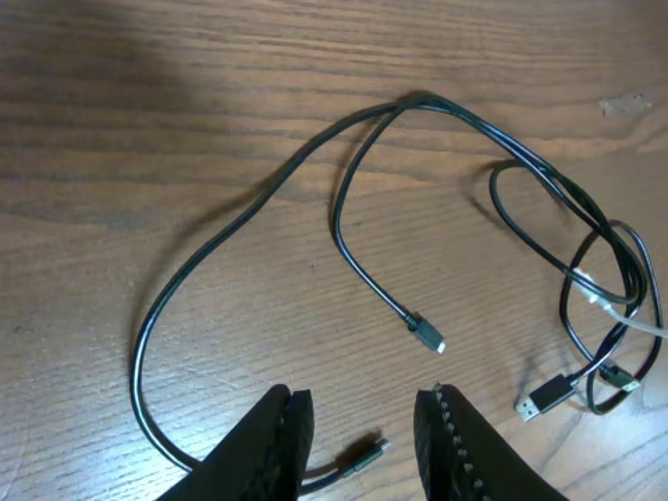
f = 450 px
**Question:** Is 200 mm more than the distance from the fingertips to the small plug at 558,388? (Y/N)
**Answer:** N

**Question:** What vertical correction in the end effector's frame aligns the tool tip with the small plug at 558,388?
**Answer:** down: 150 mm

